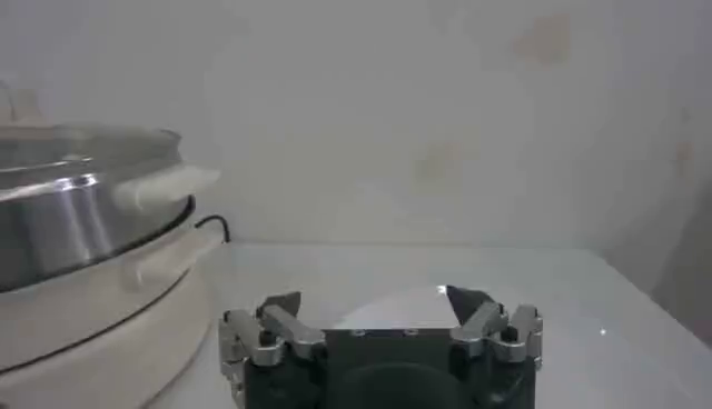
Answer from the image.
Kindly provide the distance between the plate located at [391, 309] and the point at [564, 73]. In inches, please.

16.8 inches

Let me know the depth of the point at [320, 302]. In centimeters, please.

46.5 centimeters

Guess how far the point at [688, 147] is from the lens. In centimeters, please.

54.7 centimeters

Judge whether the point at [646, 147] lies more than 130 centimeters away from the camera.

no

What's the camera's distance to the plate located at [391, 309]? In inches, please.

17.0 inches

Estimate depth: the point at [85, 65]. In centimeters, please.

57.9 centimeters

